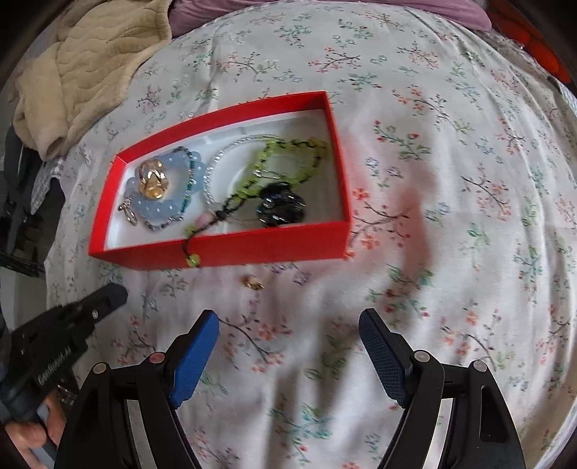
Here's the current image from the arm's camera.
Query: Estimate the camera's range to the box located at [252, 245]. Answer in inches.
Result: 4.2 in
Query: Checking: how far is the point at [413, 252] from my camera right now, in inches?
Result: 4.9 in
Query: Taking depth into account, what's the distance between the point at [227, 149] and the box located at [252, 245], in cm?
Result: 7.5 cm
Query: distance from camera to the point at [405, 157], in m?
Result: 0.143 m
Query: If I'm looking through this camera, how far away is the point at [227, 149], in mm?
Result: 134 mm
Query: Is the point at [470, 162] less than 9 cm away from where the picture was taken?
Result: No
